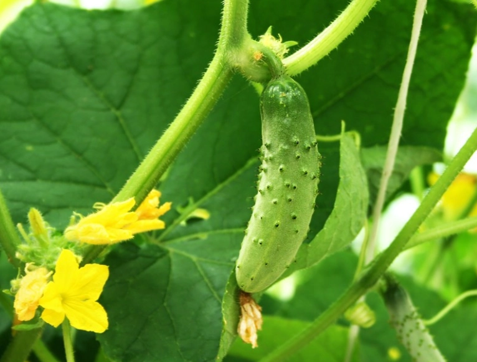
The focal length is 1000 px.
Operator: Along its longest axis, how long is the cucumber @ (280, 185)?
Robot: approximately 10 centimeters
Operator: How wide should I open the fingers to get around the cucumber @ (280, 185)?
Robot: approximately 3 centimeters
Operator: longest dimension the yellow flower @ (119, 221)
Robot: approximately 5 centimeters
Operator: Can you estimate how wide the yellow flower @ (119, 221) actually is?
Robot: approximately 2 centimeters
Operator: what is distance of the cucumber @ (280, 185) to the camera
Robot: approximately 47 centimeters
